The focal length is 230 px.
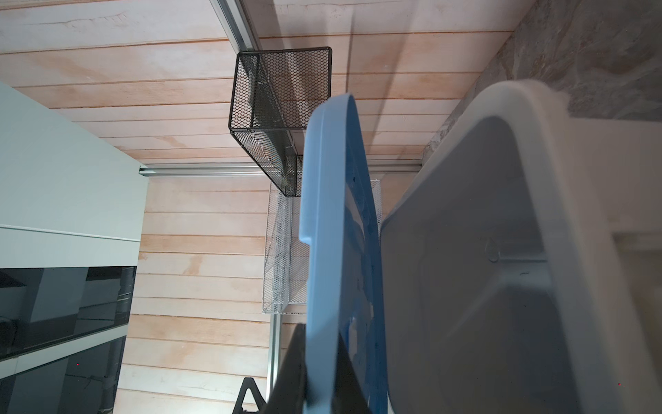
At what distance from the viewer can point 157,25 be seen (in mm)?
345

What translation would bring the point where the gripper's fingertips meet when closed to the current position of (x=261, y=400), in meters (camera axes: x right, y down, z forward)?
(-0.080, 0.233, 0.261)

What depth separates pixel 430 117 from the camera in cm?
51.5

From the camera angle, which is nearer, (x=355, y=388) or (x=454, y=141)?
(x=355, y=388)

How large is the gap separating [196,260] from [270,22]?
0.686 meters

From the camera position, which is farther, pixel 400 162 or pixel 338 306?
pixel 400 162

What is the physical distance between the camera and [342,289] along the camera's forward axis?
0.256 feet

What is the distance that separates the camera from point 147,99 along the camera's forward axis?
50.8cm

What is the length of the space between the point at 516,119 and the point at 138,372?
1029 mm

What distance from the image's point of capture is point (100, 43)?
380 mm

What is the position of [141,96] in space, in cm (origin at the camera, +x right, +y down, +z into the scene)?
(-37.1, -21.6, 49.5)

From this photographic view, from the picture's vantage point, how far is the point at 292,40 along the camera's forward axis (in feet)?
1.176

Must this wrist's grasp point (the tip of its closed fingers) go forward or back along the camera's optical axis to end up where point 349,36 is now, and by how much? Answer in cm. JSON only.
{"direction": "forward", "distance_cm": 25.0}

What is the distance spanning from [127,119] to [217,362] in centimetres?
67.9

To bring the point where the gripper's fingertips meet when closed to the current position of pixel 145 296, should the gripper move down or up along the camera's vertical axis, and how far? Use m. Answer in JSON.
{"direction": "down", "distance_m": 0.238}

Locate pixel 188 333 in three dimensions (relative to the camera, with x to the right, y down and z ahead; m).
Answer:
(-0.395, 0.382, 0.721)

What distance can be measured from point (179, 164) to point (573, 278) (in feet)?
3.038

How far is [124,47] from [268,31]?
250mm

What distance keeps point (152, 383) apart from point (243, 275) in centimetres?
40.4

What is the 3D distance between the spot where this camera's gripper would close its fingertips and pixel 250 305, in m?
0.697

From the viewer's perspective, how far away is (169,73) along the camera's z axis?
1.424 feet

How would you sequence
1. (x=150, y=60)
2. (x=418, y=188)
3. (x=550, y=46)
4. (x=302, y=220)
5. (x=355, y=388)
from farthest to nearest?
(x=150, y=60) > (x=550, y=46) > (x=418, y=188) > (x=302, y=220) > (x=355, y=388)

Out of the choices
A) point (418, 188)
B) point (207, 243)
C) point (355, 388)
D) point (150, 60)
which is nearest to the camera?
point (355, 388)

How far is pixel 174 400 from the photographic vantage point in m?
0.687

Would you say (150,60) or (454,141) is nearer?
(454,141)

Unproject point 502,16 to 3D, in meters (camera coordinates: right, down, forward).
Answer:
(0.246, -0.228, 0.301)

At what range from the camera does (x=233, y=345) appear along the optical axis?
2.292 feet
